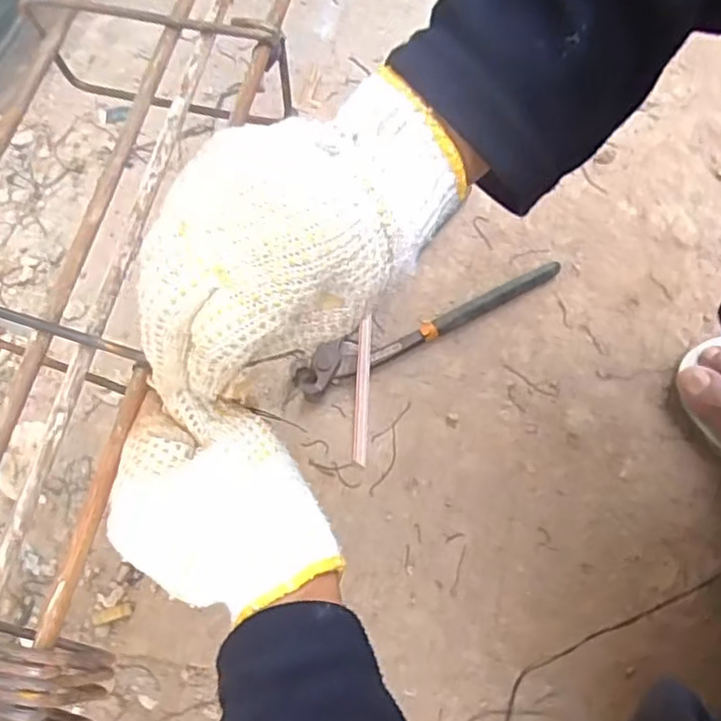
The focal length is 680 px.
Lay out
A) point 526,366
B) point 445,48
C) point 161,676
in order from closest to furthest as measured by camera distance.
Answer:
point 445,48 < point 161,676 < point 526,366

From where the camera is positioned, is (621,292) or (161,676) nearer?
(161,676)

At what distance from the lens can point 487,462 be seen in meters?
0.496

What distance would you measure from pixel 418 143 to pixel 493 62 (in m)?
0.038

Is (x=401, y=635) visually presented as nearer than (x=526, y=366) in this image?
Yes

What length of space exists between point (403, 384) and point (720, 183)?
1.064 ft

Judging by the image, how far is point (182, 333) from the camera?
25.0cm

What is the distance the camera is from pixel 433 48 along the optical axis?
26.3 centimetres

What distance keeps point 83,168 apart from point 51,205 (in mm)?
44

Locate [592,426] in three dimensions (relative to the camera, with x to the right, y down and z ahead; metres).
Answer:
(0.174, 0.050, 0.507)

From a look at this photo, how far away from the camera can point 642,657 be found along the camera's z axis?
0.447m

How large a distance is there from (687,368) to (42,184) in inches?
21.51

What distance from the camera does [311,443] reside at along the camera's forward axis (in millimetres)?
504

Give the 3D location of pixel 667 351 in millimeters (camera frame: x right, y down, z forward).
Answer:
(236, -6, 525)

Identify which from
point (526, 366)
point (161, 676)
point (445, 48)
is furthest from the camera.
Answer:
point (526, 366)

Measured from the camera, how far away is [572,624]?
0.455 metres

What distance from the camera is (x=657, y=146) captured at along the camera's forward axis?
58.0 centimetres

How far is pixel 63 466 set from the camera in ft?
1.645

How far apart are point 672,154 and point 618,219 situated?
79mm

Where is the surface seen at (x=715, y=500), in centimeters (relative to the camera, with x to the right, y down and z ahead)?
(25.7, 10.2, 48.6)

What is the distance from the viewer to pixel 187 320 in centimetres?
24.7

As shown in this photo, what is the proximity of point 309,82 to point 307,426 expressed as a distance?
0.321 metres

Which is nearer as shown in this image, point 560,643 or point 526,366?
point 560,643
